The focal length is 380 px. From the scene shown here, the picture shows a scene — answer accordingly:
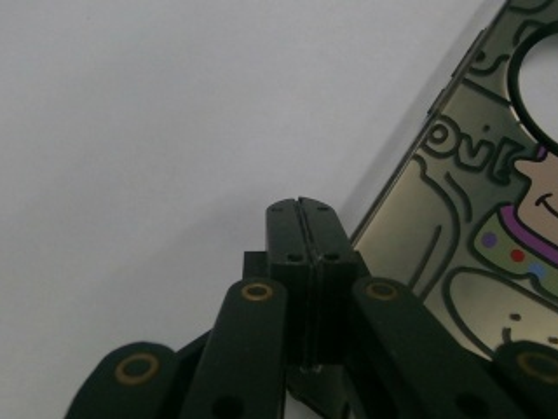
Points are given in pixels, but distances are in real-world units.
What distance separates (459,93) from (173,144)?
0.319 feet

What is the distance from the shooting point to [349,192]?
12.5 centimetres

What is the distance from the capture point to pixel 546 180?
113mm

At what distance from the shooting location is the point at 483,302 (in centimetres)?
9.6

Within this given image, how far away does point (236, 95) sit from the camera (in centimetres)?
13.4

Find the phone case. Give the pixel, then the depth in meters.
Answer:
(515, 227), 0.103 meters

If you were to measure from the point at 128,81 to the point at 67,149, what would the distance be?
3.3cm

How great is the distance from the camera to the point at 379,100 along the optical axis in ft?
0.442

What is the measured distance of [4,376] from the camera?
0.344 feet

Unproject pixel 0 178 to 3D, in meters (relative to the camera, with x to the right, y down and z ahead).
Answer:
(-0.094, -0.010, 0.122)

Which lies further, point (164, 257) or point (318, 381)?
point (164, 257)

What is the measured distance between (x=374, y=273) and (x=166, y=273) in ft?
0.201

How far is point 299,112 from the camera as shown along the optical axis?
0.435 feet

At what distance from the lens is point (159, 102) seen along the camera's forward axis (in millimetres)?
132

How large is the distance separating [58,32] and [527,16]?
0.170m

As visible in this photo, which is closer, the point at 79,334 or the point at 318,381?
the point at 318,381

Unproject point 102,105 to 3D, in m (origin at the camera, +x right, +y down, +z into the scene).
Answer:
(-0.063, -0.037, 0.131)

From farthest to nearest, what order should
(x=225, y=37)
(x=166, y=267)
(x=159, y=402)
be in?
(x=225, y=37) > (x=166, y=267) > (x=159, y=402)
